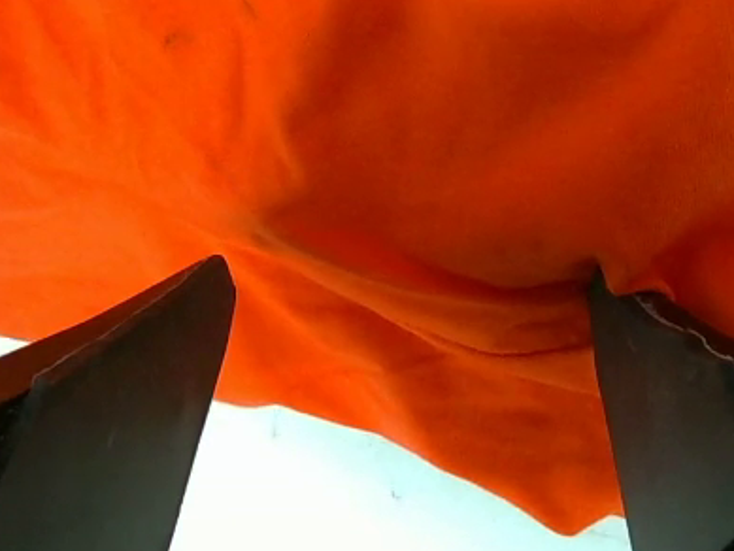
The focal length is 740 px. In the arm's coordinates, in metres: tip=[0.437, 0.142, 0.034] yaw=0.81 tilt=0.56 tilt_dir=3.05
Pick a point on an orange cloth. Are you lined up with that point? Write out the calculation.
Orange cloth: at (442, 25)
Going straight down, the gripper lands at: (409, 279)
Error right in the image ≈ 0.005 m
Error up in the image ≈ 0.052 m
Image right, in the arm's axes = (cos(yaw), sin(yaw)) = (cos(0.81), sin(0.81)) = (0.689, 0.724)
Image up, in the arm's axes = (-sin(yaw), cos(yaw)) = (-0.724, 0.689)
Move = error right × image right + error up × image up = 0.005 × (0.689, 0.724) + 0.052 × (-0.724, 0.689) = (-0.034, 0.039) m
New position = tip + move = (0.437, 0.142) + (-0.034, 0.039) = (0.403, 0.181) m
Length of the move = √((-0.034)² + 0.039²) = 0.052 m
Lined up (within 0.02 m)? 0.052 ≥ 0.02, so no
